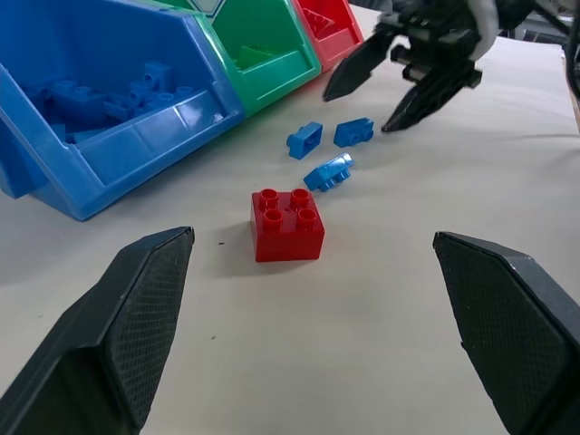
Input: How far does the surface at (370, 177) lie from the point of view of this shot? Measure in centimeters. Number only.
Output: 24.0
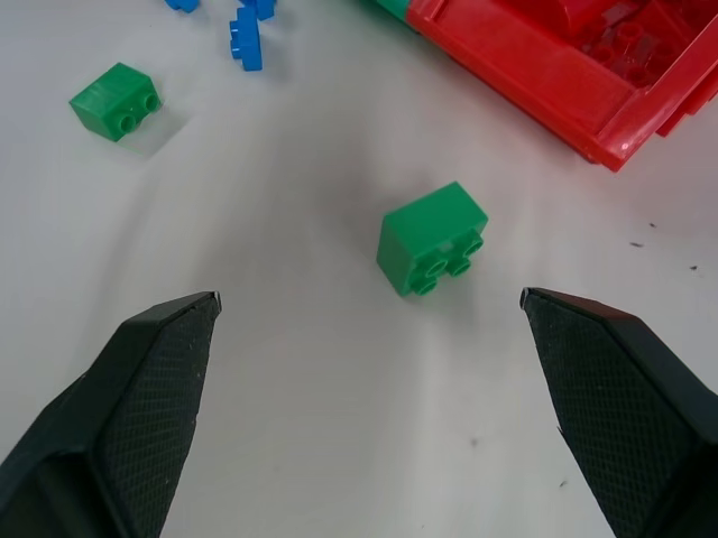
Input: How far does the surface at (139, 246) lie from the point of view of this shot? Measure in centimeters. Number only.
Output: 17.9
